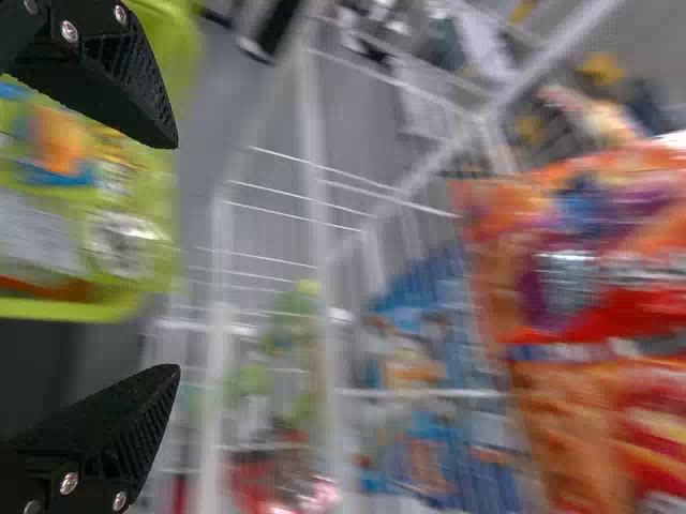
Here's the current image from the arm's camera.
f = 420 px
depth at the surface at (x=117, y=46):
10.8 centimeters
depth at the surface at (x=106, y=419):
11.6 centimeters
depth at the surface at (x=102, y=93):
11.3 centimeters
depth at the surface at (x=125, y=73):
11.2 centimeters
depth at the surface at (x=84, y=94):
11.3 centimeters
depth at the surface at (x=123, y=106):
12.0 centimeters
